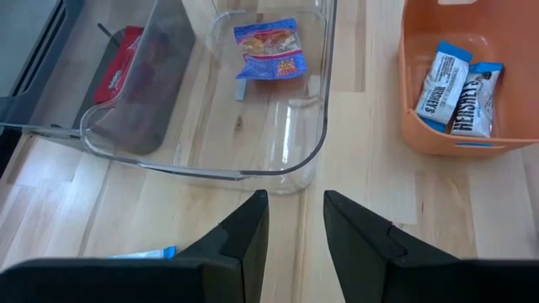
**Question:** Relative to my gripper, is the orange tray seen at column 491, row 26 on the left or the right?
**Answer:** right

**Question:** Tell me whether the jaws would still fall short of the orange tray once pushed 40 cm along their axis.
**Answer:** no

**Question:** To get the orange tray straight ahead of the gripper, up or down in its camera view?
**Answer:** up

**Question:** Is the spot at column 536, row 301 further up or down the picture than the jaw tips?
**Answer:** down

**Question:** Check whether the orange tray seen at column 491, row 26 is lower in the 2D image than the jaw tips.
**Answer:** no

